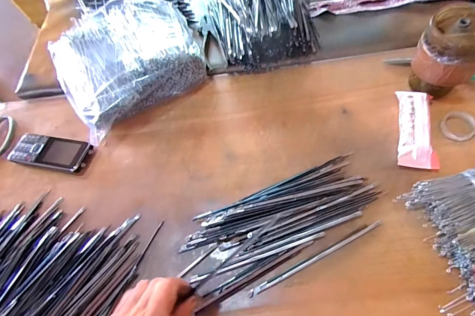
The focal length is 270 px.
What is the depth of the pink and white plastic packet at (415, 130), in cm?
39.0
